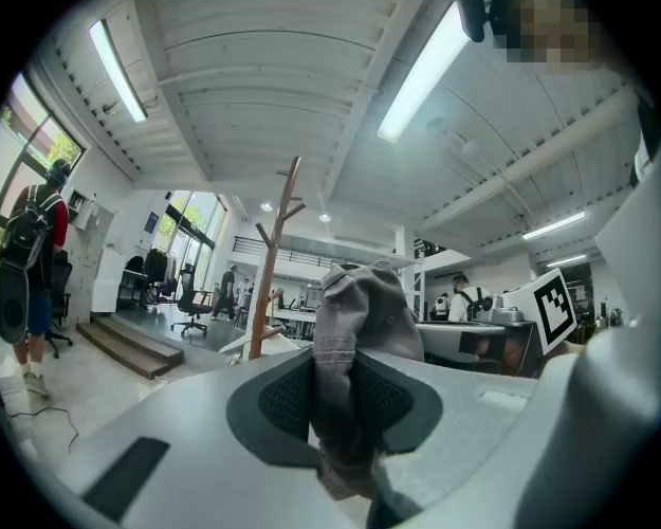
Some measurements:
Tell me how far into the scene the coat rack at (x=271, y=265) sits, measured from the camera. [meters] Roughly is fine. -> 0.49 meters
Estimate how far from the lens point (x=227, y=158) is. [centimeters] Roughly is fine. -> 183 centimeters
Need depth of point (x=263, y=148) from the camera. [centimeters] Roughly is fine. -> 171 centimeters
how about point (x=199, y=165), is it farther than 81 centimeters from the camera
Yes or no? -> Yes
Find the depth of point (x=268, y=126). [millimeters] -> 1399 millimeters
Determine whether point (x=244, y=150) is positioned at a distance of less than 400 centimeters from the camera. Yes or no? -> Yes
